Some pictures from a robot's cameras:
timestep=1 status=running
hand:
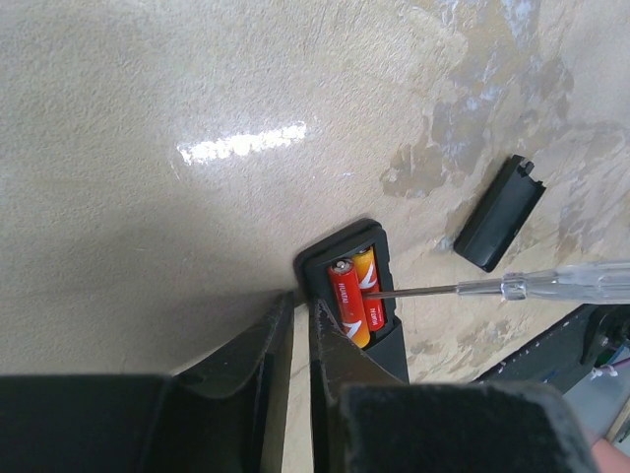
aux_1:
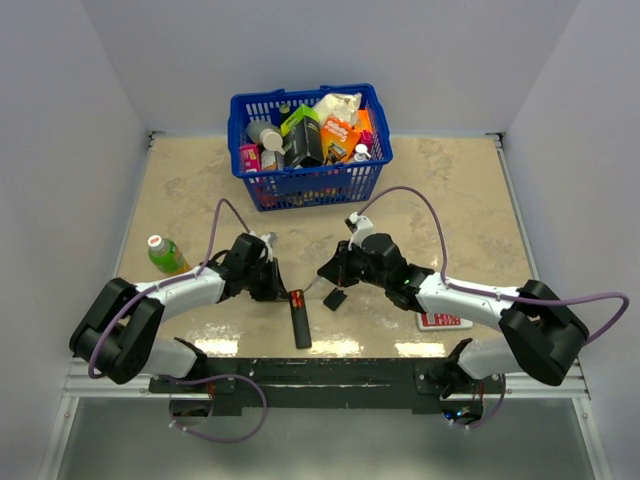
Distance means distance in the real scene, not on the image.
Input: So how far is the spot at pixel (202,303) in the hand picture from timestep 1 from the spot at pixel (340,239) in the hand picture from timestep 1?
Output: around 0.055 metres
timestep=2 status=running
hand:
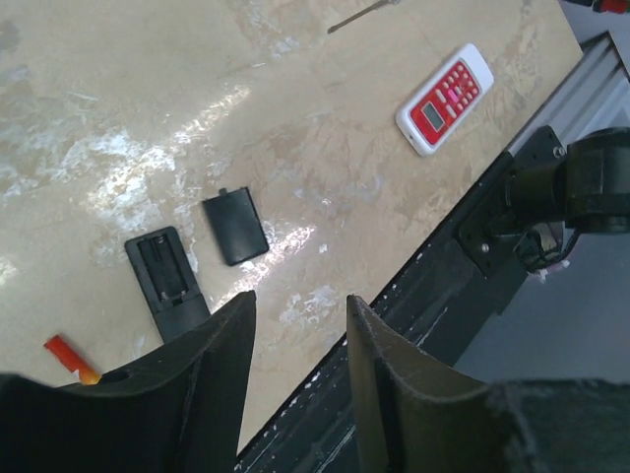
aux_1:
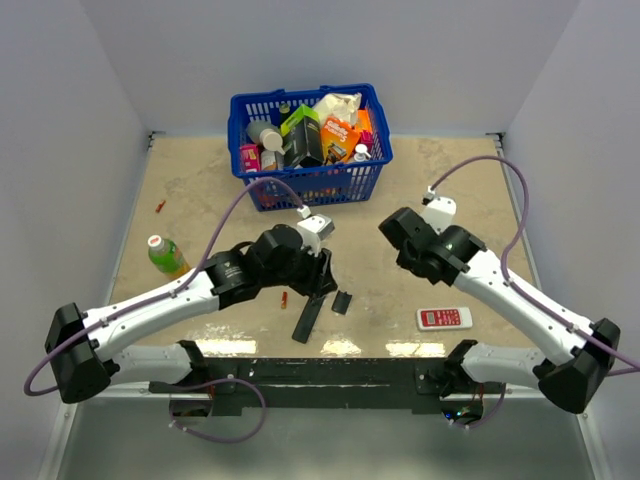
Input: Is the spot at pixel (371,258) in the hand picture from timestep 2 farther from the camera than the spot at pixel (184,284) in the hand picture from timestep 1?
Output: yes
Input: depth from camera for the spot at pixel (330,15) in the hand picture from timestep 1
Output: around 0.113 metres
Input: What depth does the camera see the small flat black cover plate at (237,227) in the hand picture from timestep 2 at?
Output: around 0.306 metres
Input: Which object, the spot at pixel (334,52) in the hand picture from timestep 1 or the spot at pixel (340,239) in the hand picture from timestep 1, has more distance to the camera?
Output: the spot at pixel (340,239) in the hand picture from timestep 1
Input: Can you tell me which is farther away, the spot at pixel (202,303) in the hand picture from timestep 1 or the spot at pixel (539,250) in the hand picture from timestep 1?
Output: the spot at pixel (539,250) in the hand picture from timestep 1
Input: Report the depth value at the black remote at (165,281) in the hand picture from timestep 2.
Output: around 0.281 metres
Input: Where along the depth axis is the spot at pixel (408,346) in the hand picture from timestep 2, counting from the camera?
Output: around 0.095 metres
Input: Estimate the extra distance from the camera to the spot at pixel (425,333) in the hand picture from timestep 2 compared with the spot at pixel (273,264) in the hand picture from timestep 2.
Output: around 0.058 metres
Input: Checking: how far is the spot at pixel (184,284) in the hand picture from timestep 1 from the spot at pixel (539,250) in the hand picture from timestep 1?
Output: around 0.230 metres
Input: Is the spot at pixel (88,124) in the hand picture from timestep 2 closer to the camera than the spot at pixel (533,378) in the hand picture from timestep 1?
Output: yes
